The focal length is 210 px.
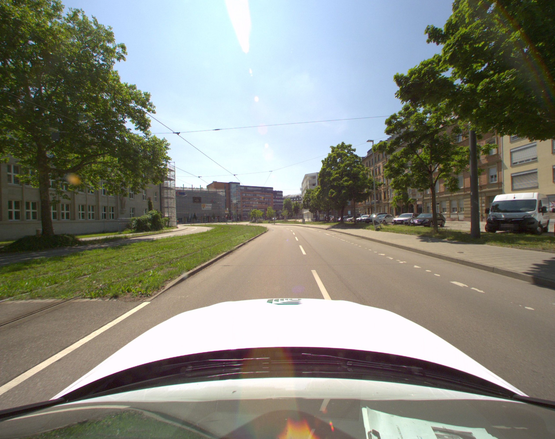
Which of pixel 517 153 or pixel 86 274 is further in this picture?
pixel 517 153

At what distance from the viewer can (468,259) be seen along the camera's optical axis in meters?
6.88

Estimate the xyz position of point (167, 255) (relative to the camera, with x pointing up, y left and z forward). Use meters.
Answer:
(-1.53, 4.72, 9.22)

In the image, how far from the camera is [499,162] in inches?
978

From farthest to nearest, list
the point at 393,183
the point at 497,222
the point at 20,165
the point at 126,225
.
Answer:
the point at 126,225
the point at 20,165
the point at 393,183
the point at 497,222

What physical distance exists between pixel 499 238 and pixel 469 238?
130cm

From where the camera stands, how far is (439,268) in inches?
251

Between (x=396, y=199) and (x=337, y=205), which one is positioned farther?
(x=396, y=199)

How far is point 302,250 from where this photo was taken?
417 inches

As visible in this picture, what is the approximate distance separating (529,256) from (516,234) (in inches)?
252

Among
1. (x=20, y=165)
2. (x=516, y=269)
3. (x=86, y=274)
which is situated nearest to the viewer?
(x=516, y=269)

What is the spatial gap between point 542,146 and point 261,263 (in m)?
31.3

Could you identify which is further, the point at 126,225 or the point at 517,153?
the point at 126,225

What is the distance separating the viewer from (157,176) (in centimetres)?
2117

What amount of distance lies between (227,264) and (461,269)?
7.30 m

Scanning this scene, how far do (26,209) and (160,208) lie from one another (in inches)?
878

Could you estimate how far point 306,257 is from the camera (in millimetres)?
8508

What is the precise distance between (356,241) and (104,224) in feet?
113

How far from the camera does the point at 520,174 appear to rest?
22.7m

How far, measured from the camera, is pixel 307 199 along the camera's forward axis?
68000mm

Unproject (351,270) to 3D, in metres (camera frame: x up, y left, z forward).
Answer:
(-1.50, -2.21, 6.27)

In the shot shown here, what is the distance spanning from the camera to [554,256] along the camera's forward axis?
20.9 ft

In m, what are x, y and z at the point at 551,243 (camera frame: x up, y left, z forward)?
(-0.93, -10.70, 8.07)
